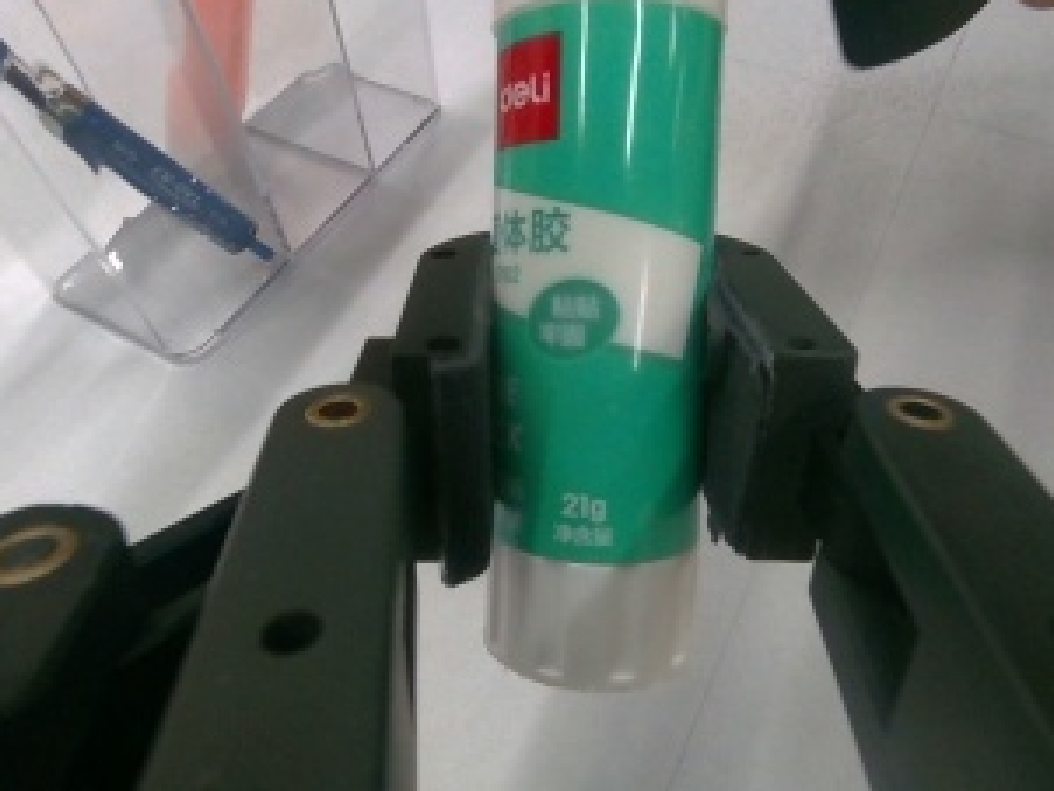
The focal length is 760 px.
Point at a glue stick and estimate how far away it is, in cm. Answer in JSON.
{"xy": [604, 12], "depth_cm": 8.8}
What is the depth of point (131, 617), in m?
0.064
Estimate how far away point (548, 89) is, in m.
0.090
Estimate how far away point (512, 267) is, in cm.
9.6
